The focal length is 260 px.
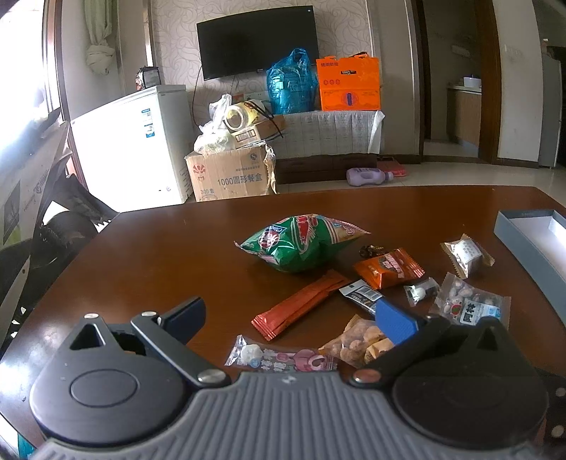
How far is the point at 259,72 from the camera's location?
2.044 m

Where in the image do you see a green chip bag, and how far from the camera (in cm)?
(301, 242), 30.0 cm

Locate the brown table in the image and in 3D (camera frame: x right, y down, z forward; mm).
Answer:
(159, 248), at (-227, 27, 429)

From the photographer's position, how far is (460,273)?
0.275 metres

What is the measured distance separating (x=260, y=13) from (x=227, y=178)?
1.552m

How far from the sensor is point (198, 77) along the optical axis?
208.3cm

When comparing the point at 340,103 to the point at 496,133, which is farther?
the point at 496,133

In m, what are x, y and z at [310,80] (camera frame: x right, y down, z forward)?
(0.168, -1.148, 1.735)

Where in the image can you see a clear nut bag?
(471,306)

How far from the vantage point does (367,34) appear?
179.7 cm

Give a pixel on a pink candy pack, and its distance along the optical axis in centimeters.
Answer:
(279, 357), 22.0 centimeters

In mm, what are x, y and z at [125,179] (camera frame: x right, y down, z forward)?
(-1364, -453, 1874)

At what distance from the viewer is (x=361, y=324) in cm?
21.5

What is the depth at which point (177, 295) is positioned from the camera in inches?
12.58

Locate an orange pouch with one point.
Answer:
(389, 267)

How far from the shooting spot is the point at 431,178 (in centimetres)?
197.3

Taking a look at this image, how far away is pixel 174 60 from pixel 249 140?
149.0cm

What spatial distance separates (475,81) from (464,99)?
372 millimetres

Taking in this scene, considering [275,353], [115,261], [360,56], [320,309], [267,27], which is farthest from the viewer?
[267,27]

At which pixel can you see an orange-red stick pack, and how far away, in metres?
(301,304), 0.267 metres

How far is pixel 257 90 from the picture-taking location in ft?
6.987

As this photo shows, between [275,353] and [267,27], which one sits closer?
[275,353]

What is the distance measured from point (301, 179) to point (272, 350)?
6.316 feet
